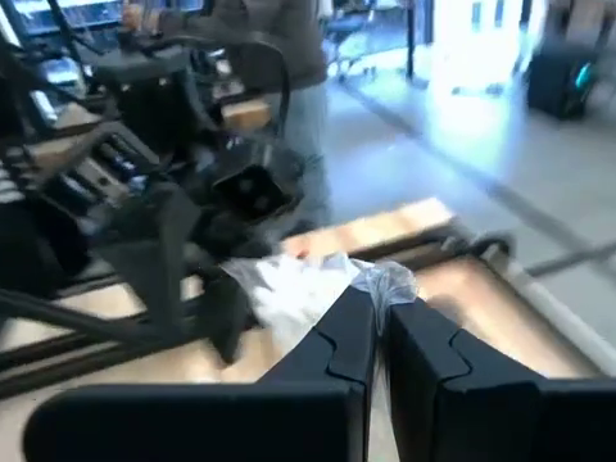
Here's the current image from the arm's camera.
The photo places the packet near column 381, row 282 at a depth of ten centimetres.
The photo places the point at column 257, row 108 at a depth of one hundred fifty centimetres.
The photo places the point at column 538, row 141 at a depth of two hundred ninety-seven centimetres.
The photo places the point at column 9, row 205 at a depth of one hundred fifty-eight centimetres.
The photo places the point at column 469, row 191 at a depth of two hundred fifty-two centimetres.
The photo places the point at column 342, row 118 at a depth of three hundred eighty-six centimetres.
